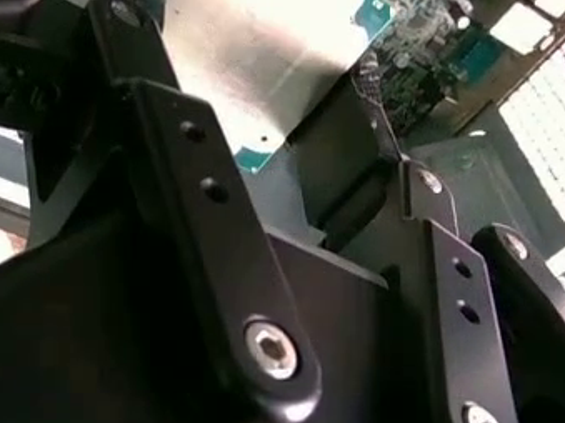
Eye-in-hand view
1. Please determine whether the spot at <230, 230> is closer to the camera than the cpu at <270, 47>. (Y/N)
Y
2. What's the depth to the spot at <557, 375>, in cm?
The spot at <557, 375> sits about 11.6 centimetres away.
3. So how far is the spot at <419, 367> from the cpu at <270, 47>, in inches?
Around 3.3 inches, point to point.
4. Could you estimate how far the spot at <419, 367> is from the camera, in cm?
Looks like 8.9 centimetres.
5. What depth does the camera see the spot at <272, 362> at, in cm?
It's about 6.9 centimetres away.
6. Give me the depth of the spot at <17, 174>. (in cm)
It's 18.9 centimetres away.
